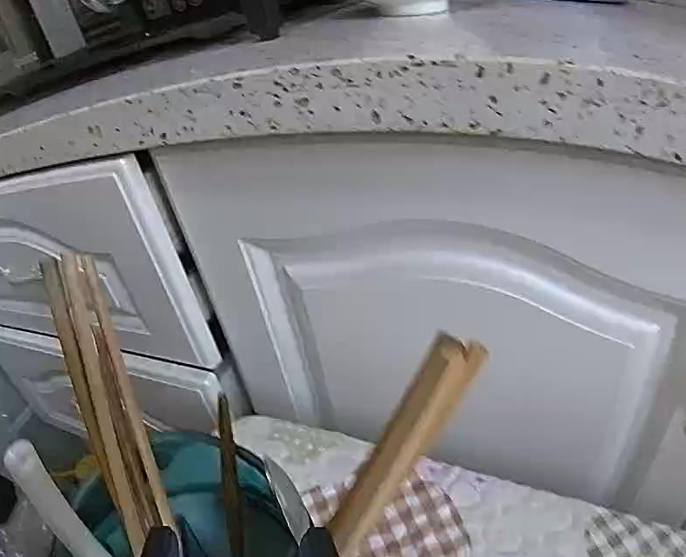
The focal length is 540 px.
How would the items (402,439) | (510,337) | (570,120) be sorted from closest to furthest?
1. (402,439)
2. (570,120)
3. (510,337)

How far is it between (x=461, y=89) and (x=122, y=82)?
0.934ft

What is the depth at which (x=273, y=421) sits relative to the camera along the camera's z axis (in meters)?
0.40

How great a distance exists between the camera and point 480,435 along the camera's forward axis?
405 mm

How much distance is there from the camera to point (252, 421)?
40.9 centimetres

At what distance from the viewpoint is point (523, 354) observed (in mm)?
346

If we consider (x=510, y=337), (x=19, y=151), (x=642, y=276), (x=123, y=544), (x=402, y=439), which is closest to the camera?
(x=402, y=439)

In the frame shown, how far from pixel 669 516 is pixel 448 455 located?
207mm

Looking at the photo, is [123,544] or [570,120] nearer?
[123,544]

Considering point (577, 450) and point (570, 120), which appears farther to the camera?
point (577, 450)

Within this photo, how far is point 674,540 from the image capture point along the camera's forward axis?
0.27 metres

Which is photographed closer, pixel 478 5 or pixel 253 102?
pixel 253 102

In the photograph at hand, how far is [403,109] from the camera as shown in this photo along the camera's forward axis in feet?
0.86

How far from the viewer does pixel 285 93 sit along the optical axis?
11.11 inches

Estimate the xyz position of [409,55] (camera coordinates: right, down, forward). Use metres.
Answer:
(0.037, -0.110, 0.247)

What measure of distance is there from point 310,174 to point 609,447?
285mm

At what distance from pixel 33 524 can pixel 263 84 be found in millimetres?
614

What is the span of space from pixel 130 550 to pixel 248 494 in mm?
64

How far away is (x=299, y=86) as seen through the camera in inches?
10.88

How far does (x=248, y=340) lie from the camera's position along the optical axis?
463 mm

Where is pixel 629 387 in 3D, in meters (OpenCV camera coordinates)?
(0.195, 0.059, 0.319)

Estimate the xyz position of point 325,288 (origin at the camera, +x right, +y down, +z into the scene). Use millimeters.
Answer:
(-13, 8, 392)
